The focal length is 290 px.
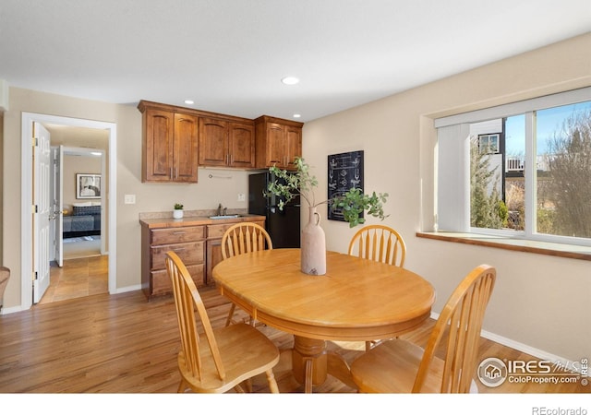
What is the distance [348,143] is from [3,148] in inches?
144

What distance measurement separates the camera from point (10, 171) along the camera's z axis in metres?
2.85

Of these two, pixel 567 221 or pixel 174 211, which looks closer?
pixel 567 221

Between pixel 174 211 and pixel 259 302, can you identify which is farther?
pixel 174 211

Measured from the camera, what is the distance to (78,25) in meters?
1.81

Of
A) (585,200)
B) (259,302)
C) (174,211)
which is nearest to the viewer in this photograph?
(259,302)

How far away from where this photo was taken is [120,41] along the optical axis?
200cm

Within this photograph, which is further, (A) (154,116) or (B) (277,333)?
(A) (154,116)

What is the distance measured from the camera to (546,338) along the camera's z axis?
2076 millimetres

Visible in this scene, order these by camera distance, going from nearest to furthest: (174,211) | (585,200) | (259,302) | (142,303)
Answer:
(259,302)
(585,200)
(142,303)
(174,211)

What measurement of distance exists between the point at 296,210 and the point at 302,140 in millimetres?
1069

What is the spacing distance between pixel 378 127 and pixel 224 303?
102 inches

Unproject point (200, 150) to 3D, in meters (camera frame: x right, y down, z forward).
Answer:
(-1.21, -0.73, 3.64)

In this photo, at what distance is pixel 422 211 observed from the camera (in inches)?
113

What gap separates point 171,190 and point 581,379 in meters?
4.19

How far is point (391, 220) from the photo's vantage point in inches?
122

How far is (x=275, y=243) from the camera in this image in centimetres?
392

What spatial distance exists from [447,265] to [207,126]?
3.18 m

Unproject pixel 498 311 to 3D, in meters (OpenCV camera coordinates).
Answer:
(1.65, 0.85, 2.32)

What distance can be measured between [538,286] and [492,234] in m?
0.62

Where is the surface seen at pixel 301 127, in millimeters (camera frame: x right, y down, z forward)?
(90, -1201, 4289)

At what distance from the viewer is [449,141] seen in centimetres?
283

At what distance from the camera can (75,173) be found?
7.53 m
